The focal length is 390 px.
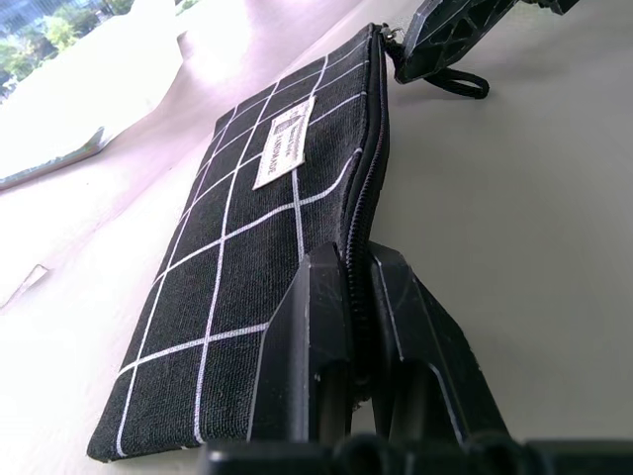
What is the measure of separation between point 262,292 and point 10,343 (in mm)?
154

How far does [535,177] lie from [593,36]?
102 mm

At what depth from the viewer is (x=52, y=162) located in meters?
0.314

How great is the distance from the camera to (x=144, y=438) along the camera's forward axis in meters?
0.118

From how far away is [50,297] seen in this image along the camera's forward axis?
202mm

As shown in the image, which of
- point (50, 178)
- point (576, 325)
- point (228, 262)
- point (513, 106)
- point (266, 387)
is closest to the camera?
point (266, 387)

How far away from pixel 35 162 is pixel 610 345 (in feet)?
1.278

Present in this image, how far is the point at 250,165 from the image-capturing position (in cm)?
17.5

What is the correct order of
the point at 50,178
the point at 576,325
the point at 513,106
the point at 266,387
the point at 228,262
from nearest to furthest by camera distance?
the point at 266,387 < the point at 576,325 < the point at 228,262 < the point at 513,106 < the point at 50,178

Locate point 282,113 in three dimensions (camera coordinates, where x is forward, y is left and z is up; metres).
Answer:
(0.196, 0.017, 0.063)

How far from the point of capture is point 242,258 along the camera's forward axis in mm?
134

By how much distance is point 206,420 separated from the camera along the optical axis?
107 mm

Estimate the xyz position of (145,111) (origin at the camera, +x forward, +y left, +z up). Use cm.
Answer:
(31.3, 13.7, 10.3)

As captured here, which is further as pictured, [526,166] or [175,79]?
[175,79]

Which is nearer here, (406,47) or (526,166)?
(526,166)

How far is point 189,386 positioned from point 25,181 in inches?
12.35

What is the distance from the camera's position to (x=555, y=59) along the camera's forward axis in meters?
0.183

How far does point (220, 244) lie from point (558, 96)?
0.155 meters

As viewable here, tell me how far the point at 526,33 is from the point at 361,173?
166 millimetres

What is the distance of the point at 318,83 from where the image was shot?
19.4 centimetres

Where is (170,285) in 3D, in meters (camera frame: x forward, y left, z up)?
(0.159, 0.060, -0.019)

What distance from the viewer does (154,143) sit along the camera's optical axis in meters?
0.289

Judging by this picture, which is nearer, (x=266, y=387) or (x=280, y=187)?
(x=266, y=387)
